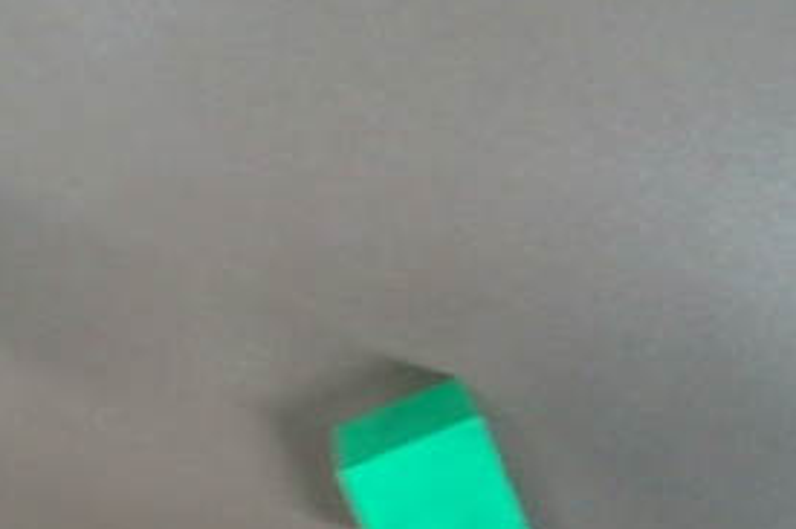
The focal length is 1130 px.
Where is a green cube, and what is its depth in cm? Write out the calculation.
Pixel: (421, 469)
Opposite edges: (356, 516), (498, 457)
Size in the image = √((498 - 356)² + (516 - 457)²) = 154 px
True size ≈ 3.4 cm
Depth = focal length × true size / size in the image = 1130 × 3.4 / 154 = 24.9 cm
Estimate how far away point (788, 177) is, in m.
0.258
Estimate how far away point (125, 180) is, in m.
0.263
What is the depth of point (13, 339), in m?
0.274
